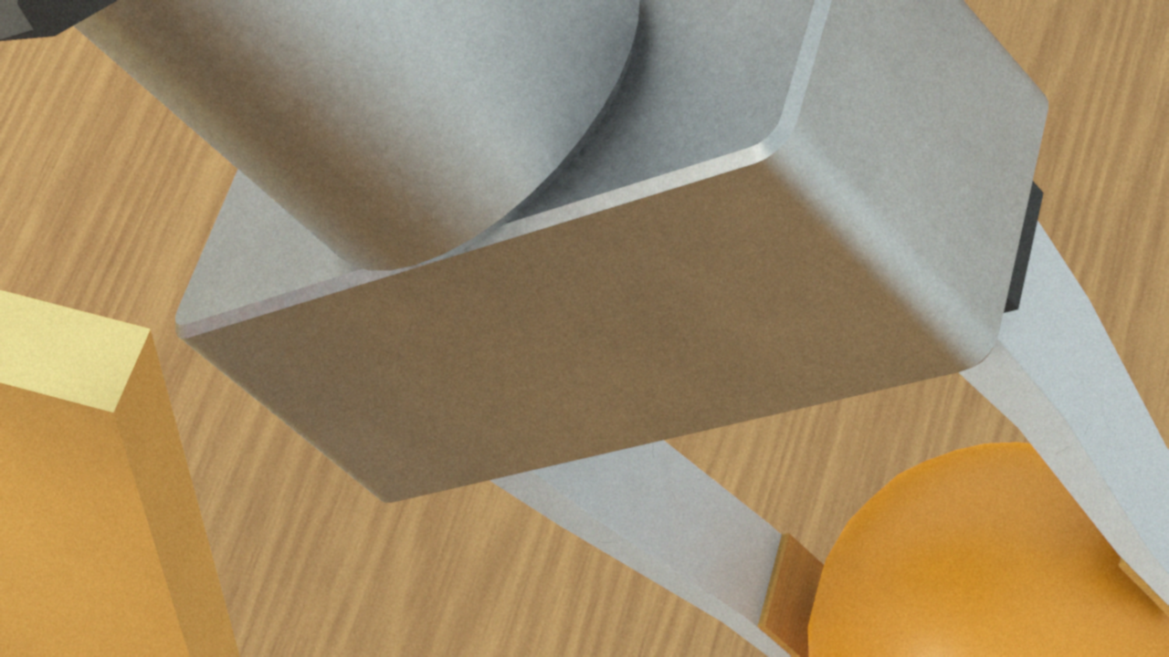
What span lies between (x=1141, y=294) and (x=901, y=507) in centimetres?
128.5

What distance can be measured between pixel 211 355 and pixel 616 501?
8.8 centimetres

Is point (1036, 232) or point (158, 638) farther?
point (158, 638)

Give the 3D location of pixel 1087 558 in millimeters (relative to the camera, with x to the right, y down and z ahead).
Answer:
(88, 41, 477)

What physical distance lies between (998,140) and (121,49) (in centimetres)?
13.2

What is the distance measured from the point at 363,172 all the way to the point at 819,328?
0.234 feet

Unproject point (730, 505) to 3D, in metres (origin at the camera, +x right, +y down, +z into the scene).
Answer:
(0.028, 0.034, 0.523)

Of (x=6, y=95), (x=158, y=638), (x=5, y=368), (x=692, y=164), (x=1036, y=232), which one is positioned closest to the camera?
(x=692, y=164)

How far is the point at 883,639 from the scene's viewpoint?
484 mm

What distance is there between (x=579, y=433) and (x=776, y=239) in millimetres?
71

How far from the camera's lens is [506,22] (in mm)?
390

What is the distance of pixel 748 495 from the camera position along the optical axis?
1.670 m

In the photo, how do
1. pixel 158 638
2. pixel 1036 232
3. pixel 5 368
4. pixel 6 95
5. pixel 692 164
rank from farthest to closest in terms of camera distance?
pixel 6 95 > pixel 158 638 > pixel 5 368 > pixel 1036 232 > pixel 692 164

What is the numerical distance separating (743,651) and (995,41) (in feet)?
4.001

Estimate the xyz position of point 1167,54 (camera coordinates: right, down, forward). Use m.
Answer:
(0.396, -0.186, 1.843)

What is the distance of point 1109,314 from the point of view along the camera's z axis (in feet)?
5.696

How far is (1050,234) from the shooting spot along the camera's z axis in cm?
176.8

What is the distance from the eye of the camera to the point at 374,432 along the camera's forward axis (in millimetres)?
463

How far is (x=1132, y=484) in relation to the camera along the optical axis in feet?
1.499

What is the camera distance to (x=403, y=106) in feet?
1.273

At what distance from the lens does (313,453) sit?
1.686 m

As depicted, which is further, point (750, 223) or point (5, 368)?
point (5, 368)

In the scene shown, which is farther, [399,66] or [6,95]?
[6,95]
